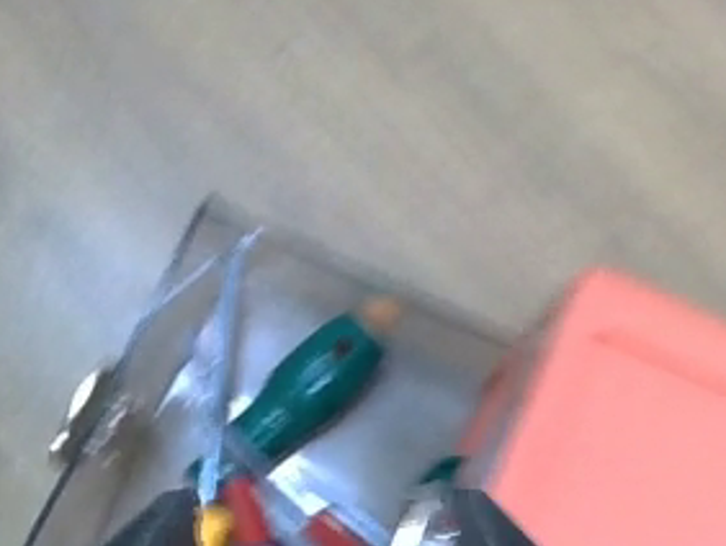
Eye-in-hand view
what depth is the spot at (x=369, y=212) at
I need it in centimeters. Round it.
I'd say 41cm.
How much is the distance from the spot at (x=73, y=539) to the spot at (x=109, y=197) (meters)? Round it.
About 0.13m.
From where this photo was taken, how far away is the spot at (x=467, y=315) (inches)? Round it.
Close to 16in.
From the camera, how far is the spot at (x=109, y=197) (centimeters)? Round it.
The spot at (x=109, y=197) sits about 41cm away.
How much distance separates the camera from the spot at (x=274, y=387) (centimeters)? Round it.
The depth is 36cm.
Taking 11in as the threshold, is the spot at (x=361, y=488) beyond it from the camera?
Yes
